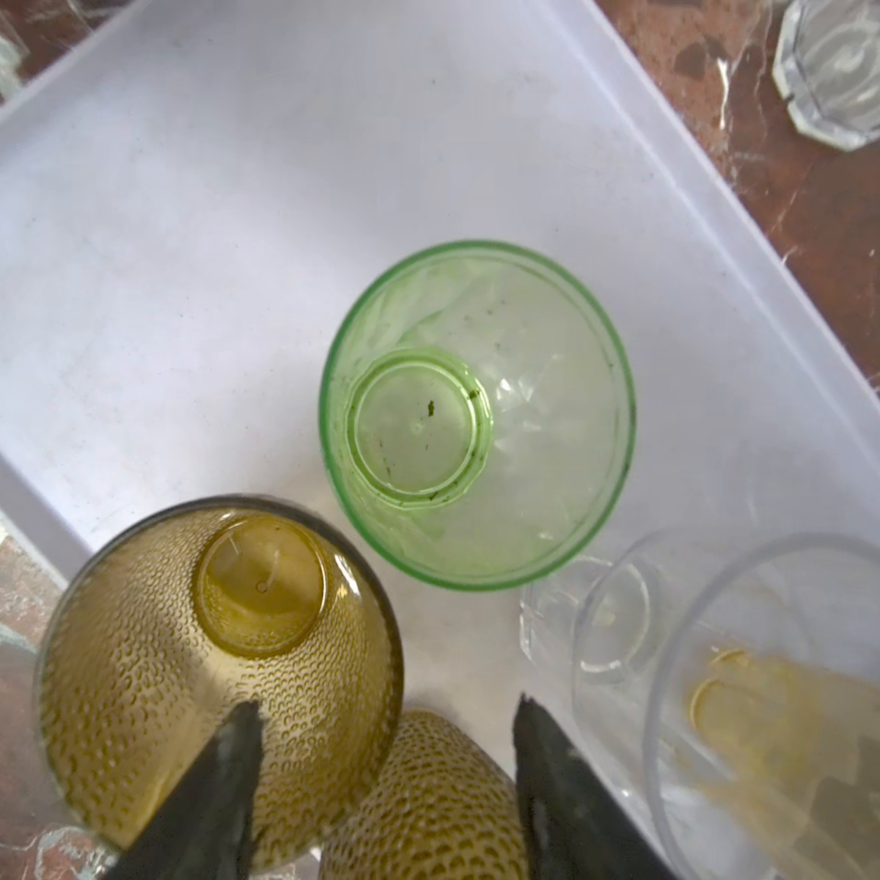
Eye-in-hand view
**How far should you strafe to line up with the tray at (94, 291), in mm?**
102 mm left

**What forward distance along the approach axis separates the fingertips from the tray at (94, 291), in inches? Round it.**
4 in

